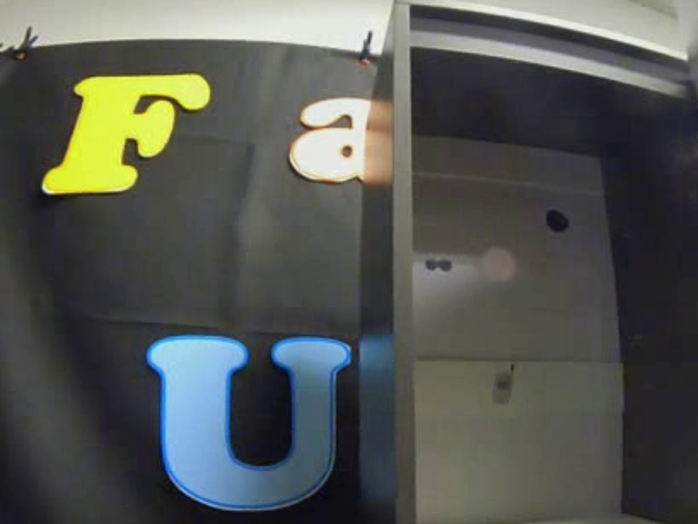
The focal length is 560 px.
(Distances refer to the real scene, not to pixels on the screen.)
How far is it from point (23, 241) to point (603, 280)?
0.96 meters

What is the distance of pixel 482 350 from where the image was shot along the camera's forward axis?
729mm

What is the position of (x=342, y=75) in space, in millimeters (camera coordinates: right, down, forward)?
(-24, -465, 1135)

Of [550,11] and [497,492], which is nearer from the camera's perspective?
[497,492]

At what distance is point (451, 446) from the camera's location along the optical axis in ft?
2.26

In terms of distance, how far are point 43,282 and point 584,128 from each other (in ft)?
2.92

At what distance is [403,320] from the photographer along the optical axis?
0.40 metres

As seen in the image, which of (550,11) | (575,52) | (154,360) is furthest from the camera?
(550,11)

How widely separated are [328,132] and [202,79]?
0.997ft

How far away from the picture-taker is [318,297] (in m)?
0.90

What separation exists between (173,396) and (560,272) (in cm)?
63.1

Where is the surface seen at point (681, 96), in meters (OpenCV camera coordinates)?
(0.402, -0.266, 0.576)

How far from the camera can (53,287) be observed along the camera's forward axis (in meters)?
0.83

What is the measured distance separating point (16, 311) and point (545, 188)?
0.88 metres

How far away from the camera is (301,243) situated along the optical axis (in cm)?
93.9

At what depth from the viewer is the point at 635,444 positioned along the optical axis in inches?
25.41

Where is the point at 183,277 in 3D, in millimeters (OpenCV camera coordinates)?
(-275, 20, 884)

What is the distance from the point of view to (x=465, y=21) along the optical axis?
586 millimetres

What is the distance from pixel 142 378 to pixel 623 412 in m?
0.74

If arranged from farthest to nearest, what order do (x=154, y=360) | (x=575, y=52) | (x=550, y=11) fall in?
(x=550, y=11) > (x=154, y=360) > (x=575, y=52)

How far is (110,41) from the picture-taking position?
107.3cm

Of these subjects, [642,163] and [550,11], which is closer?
[642,163]
